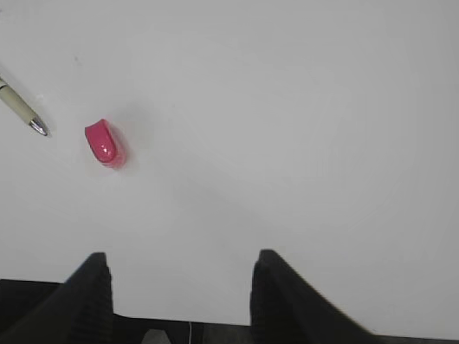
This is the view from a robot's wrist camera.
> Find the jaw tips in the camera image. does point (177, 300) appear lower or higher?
Point (177, 300) is lower in the camera image.
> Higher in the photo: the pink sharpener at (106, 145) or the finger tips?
In the photo, the pink sharpener at (106, 145) appears higher than the finger tips.
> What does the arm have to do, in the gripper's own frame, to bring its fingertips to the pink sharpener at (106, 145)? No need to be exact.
It's 5 centimeters left, 4 centimeters down and 21 centimeters forward.
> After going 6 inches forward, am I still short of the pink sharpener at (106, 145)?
Yes
